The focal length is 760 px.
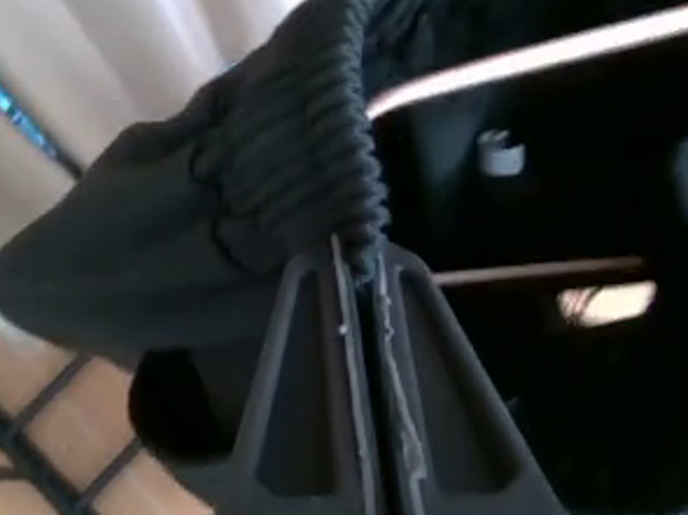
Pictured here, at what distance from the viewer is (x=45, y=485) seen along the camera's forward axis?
113.1cm

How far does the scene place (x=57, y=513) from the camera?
1135 mm

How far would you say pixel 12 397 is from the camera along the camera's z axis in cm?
120.1

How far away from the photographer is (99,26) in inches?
37.02

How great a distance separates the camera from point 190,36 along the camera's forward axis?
3.466ft

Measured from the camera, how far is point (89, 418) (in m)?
1.186

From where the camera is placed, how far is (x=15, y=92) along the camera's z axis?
32.96 inches

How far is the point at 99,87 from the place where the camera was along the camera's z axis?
100.8cm
